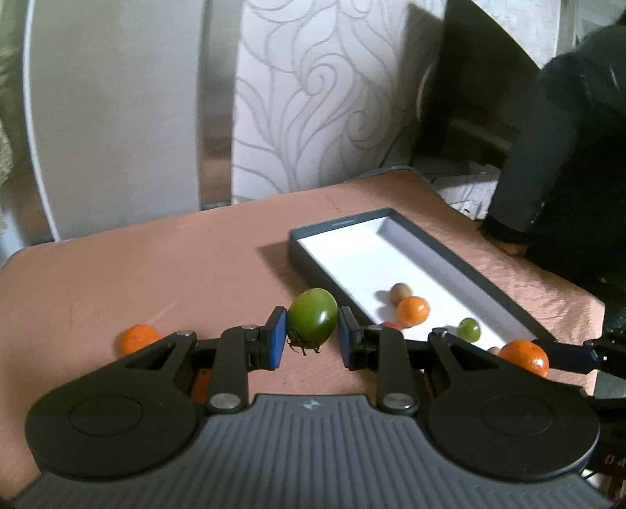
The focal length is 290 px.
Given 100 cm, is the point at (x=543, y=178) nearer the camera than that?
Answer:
yes
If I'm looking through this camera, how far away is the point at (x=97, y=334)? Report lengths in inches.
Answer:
8.6 in
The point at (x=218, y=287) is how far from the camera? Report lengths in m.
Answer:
0.303 m
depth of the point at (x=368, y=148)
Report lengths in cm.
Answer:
69.9 cm
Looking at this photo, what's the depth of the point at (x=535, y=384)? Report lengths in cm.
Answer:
5.3 cm
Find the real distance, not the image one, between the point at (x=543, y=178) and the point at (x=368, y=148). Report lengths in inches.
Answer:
16.8 in
